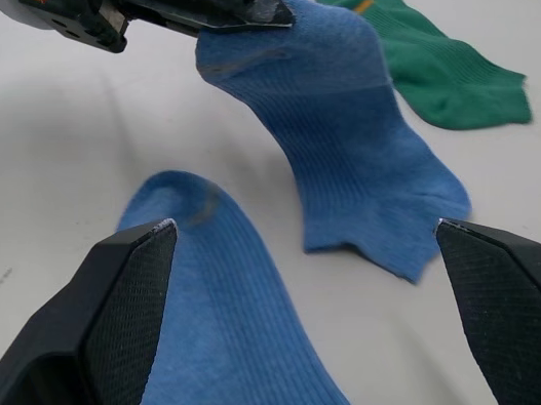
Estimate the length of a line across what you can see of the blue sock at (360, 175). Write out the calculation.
True size: about 13.4 cm
Endpoints: (274, 30), (420, 274)
Size in pixels = sqrt((420 - 274)^2 + (274 - 30)^2) = 284 px
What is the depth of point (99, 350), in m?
0.061
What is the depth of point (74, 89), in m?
0.325
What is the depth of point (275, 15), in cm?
15.6
